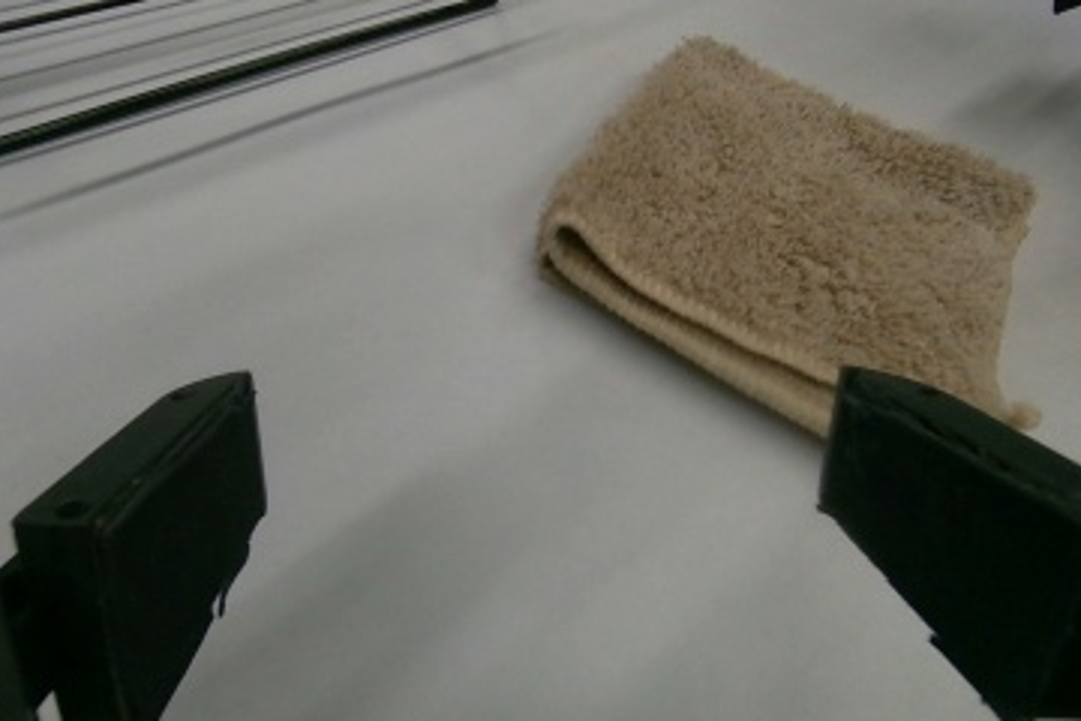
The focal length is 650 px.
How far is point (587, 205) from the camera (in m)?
0.173
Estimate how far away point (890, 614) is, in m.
0.145
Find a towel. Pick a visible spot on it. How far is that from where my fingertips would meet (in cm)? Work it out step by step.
Where the fingertips would meet: pixel (530, 404), depth ≈ 11.4 cm
Towel: pixel (803, 253), depth ≈ 18.1 cm
Forward = object depth - fingertip depth = 18.1 - 11.4 = 6.7 cm
Right of the fingertips ≈ 8.2 cm
Down from the fingertips ≈ -3.7 cm
Total distance = √(forward² + right² + down²) = √(6.7² + 8.2² + (-3.7)²) = 11.2 cm
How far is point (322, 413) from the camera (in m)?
0.153
